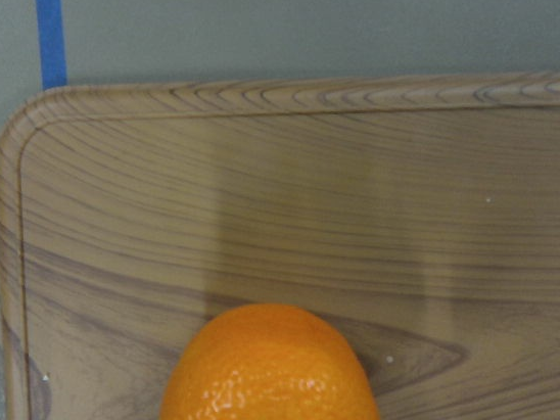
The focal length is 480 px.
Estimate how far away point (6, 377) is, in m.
0.19
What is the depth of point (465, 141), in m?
0.18
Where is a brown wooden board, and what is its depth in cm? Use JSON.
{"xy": [388, 205], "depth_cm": 18.0}
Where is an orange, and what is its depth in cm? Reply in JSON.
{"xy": [266, 361], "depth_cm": 14.1}
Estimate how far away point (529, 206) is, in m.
0.18
